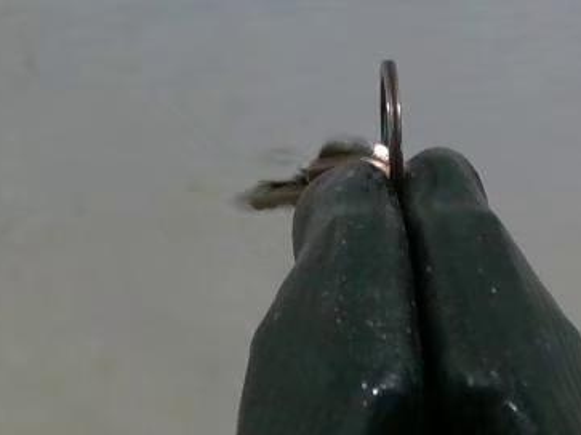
<question>Quick one: depth of pixel column 212, row 122?
(A) 0.269 m (B) 0.805 m (C) 0.465 m (D) 0.155 m</question>
<answer>(C)</answer>
<question>Quick one: depth of pixel column 164, row 240?
(A) 0.539 m (B) 0.264 m</question>
<answer>(A)</answer>
<question>Quick one: depth of pixel column 237, row 130?
(A) 0.716 m (B) 0.462 m</question>
<answer>(B)</answer>
<question>Quick one: depth of pixel column 45, row 106?
(A) 0.502 m (B) 0.244 m</question>
<answer>(A)</answer>
<question>Quick one: depth of pixel column 232, row 15?
(A) 0.417 m (B) 0.656 m (C) 1.033 m</question>
<answer>(A)</answer>
<question>Quick one: depth of pixel column 117, row 98?
(A) 0.727 m (B) 0.478 m</question>
<answer>(B)</answer>
<question>Report the depth value at pixel column 423, row 216.
(A) 0.360 m (B) 0.167 m (C) 0.036 m (D) 0.077 m</question>
<answer>(D)</answer>
